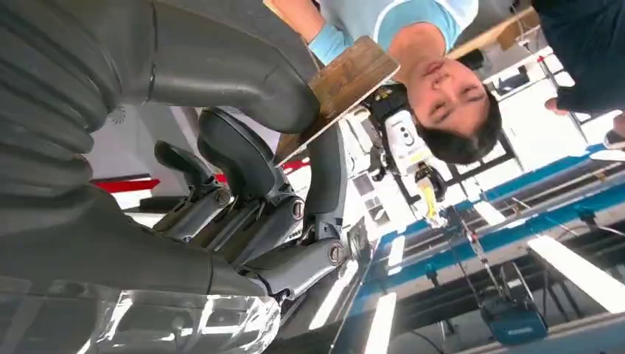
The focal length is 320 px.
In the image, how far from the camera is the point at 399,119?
76.69 inches

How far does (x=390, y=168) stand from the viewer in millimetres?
2091

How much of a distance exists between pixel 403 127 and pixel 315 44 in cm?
132.8

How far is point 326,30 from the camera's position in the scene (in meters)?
0.72

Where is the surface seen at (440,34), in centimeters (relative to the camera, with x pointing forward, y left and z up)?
(70.0, -28.1, 32.0)

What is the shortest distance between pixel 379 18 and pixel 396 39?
2.34 inches

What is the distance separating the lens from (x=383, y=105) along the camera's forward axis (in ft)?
6.76

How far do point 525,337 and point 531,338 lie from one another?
0.03 metres

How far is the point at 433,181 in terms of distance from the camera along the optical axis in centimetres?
187.1

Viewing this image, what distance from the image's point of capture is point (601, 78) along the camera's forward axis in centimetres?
156.7

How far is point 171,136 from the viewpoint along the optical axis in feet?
4.52

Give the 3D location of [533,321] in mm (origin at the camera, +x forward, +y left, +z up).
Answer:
(1585, -1110, -713)

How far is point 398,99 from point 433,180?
55.8cm

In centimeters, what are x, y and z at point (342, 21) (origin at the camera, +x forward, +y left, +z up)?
(76.2, -7.0, 37.8)

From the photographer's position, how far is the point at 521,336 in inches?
62.91

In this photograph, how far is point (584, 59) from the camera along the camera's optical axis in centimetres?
158.5
